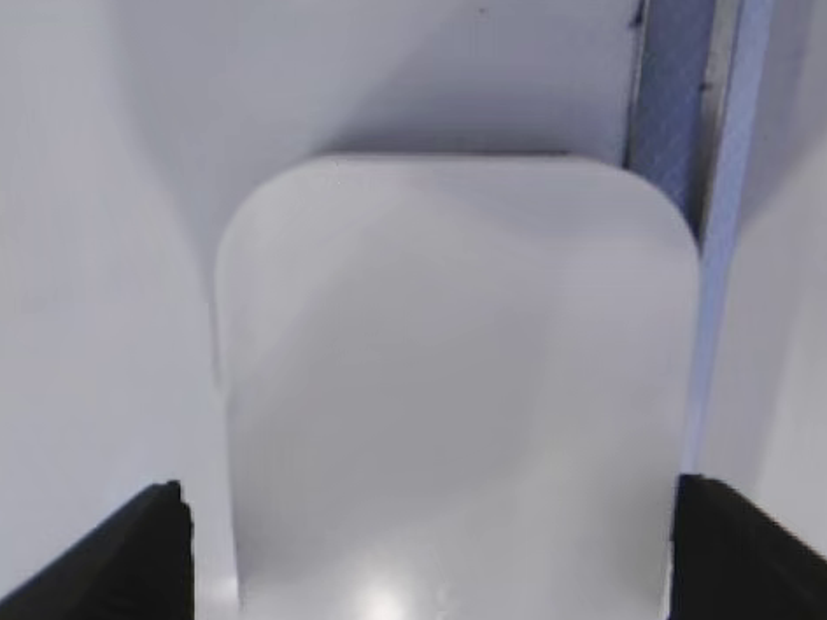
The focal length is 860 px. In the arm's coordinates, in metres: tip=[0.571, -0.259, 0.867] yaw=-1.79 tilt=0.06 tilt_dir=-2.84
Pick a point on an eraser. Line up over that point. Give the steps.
Eraser: pixel (451, 354)
Going straight down, the gripper lands at: (427, 511)
Gap right in the picture ~ 0.004 m
Gap up in the picture ~ 0.024 m
Picture right, in the arm's axes = (cos(yaw), sin(yaw)) = (cos(-1.79), sin(-1.79)) = (-0.217, -0.976)
Picture up, in the arm's axes = (-sin(yaw), cos(yaw)) = (0.976, -0.217)
Move = gap right * picture right + gap up * picture up = 0.004 * (-0.217, -0.976) + 0.024 * (0.976, -0.217) = (0.023, -0.009) m
New position = tip + move = (0.571, -0.259) + (0.023, -0.009) = (0.594, -0.268) m
Distance to move = sqrt(0.023**2 + (-0.009)**2) = 0.025 m
Lined up already (within 0.02 m)? 0.025 >= 0.02, so no
